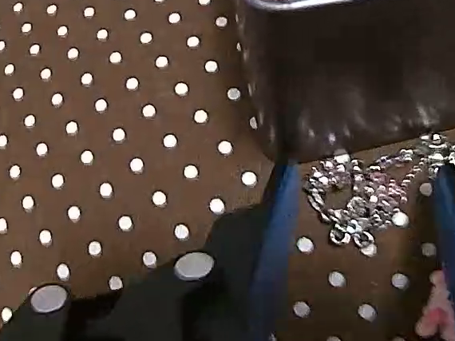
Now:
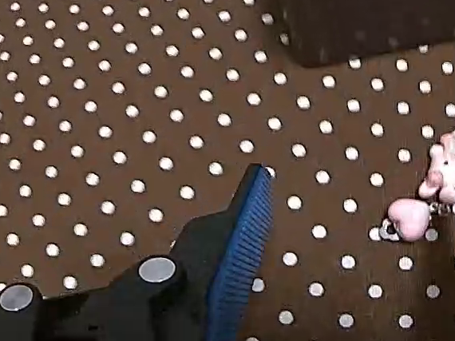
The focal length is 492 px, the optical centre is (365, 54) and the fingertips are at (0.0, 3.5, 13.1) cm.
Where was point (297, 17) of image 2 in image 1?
[268, 105]
